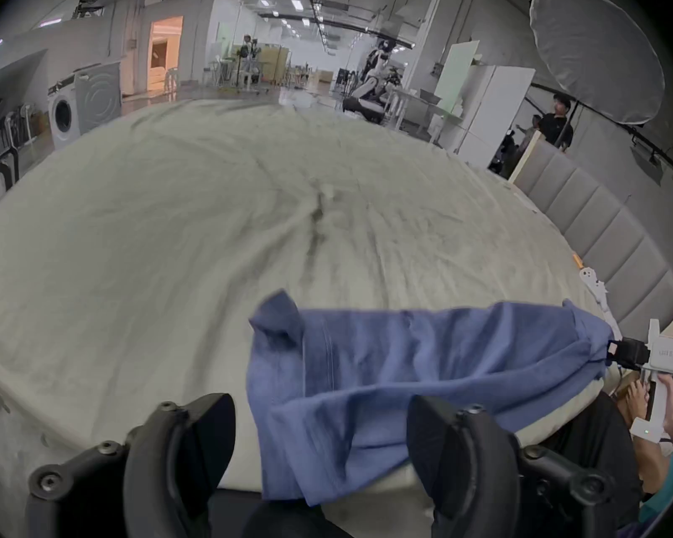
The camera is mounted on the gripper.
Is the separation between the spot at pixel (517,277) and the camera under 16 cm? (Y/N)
N.

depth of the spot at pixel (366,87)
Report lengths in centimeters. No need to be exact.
Approx. 319 cm.

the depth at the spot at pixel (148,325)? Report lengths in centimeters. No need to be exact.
Approx. 14 cm.

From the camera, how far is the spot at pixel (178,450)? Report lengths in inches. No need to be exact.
Approx. 2 in.

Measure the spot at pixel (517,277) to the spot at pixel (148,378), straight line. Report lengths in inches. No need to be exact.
Approx. 20 in.

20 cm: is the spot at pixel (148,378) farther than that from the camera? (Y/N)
N.

